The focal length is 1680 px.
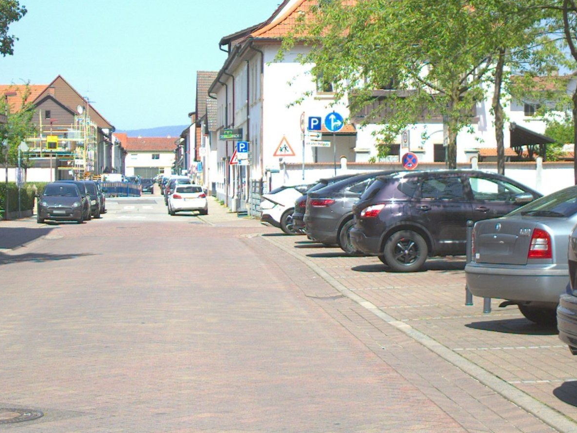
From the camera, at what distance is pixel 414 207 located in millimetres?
26670

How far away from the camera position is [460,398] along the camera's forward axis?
11914 mm

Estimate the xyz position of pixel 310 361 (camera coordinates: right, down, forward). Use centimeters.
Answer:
(19, 123, 1428)

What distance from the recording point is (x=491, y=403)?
459 inches

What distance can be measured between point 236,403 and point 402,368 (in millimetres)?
2687

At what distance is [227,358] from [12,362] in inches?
72.2

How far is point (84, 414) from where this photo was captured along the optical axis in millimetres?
11137

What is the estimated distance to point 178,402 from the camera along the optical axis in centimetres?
1154

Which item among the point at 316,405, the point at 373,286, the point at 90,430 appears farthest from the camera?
the point at 373,286

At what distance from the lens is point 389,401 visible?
11.5 meters

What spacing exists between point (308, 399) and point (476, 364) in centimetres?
263

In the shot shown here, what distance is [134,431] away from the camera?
1031cm

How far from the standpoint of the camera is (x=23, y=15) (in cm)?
2941

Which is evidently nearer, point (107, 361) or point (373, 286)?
point (107, 361)

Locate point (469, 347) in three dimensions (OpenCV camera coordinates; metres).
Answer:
(1.65, 1.18, 15.32)

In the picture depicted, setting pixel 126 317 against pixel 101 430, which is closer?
pixel 101 430

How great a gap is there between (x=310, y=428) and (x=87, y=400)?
1.99 m

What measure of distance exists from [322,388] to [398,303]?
9.02 metres

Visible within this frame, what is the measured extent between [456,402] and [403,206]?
593 inches

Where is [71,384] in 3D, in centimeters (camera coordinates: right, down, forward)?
(-164, 127, 1267)

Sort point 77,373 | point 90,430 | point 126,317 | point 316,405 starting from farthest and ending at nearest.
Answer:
point 126,317, point 77,373, point 316,405, point 90,430

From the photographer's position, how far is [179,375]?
13234 mm

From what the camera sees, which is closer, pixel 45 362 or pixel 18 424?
pixel 18 424
